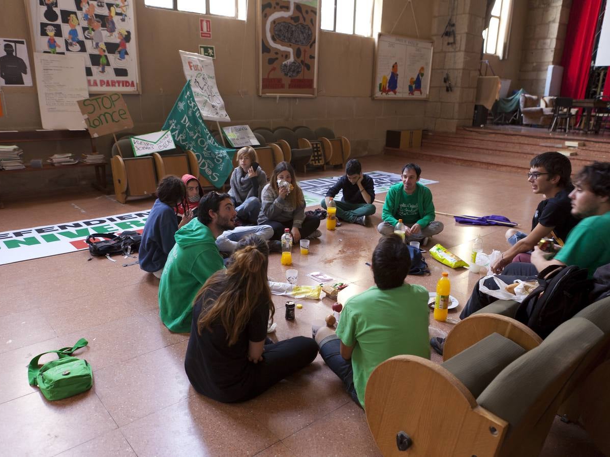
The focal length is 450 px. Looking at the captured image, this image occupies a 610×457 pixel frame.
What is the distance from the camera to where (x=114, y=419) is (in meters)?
2.25

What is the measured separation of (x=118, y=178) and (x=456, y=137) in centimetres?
878

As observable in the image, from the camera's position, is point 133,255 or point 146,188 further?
point 146,188

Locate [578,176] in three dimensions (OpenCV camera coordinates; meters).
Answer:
(1.51, -0.29, 2.52)

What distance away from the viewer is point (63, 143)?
6823 mm

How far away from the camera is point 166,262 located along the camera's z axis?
306 centimetres

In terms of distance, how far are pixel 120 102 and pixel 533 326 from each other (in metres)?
6.30

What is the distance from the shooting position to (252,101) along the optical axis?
28.9 ft

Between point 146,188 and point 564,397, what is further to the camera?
point 146,188

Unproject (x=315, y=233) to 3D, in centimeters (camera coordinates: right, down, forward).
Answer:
(12, 6, 513)

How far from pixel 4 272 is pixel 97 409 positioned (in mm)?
2358

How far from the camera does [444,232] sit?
547 cm

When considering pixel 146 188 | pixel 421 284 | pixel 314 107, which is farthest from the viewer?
pixel 314 107

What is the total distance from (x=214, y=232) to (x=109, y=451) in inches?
54.6

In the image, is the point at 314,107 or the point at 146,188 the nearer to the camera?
the point at 146,188

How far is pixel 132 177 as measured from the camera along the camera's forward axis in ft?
21.2

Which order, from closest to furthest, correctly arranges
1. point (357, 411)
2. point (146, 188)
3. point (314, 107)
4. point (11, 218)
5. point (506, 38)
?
point (357, 411) < point (11, 218) < point (146, 188) < point (314, 107) < point (506, 38)

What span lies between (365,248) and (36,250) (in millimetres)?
3358

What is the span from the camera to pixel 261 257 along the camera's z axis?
2.16 m

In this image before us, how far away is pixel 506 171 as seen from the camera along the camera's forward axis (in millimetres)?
9754

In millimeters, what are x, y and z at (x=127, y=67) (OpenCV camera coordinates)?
(-2761, -2508, 7066)

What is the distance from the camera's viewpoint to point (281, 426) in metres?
2.23

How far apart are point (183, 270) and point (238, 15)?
676 cm
